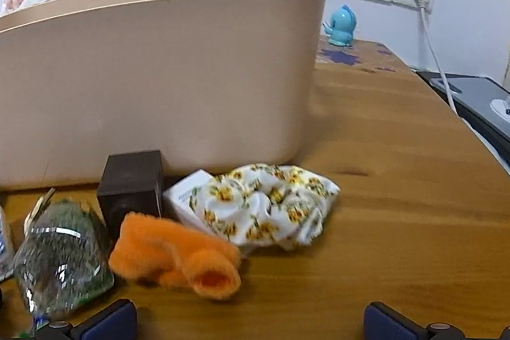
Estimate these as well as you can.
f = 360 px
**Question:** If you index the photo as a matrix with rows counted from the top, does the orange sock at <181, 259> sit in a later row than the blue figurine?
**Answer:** yes

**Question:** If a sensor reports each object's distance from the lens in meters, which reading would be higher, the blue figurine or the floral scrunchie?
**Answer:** the blue figurine

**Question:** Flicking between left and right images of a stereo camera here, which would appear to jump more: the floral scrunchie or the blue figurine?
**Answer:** the floral scrunchie

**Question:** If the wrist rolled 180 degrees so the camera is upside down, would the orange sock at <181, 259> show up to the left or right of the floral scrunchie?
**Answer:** right

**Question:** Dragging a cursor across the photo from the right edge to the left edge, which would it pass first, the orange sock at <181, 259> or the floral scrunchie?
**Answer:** the floral scrunchie

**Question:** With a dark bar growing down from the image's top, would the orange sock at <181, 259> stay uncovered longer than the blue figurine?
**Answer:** yes

